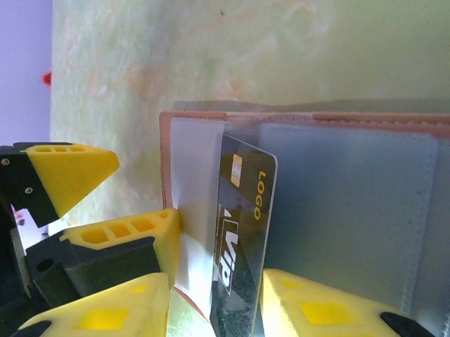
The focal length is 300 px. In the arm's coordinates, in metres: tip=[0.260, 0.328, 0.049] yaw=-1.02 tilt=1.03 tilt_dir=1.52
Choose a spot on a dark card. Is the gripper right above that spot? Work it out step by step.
Dark card: pixel (243, 244)
Going straight down, the gripper lands at: (257, 273)
Gap right in the picture ≈ -0.008 m
Gap up in the picture ≈ 0.010 m
Picture right, in the arm's axes = (cos(yaw), sin(yaw)) = (cos(-1.02), sin(-1.02)) = (0.523, -0.852)
Picture up, in the arm's axes = (-sin(yaw), cos(yaw)) = (0.852, 0.523)
Move = gap right · picture right + gap up · picture up = -0.008 · (0.523, -0.852) + 0.010 · (0.852, 0.523) = (0.004, 0.012) m
New position = tip + move = (0.260, 0.328) + (0.004, 0.012) = (0.264, 0.340) m
Length of the move = √(0.004² + 0.012²) = 0.013 m
Lined up (within 0.02 m)? 0.013 < 0.02, so yes
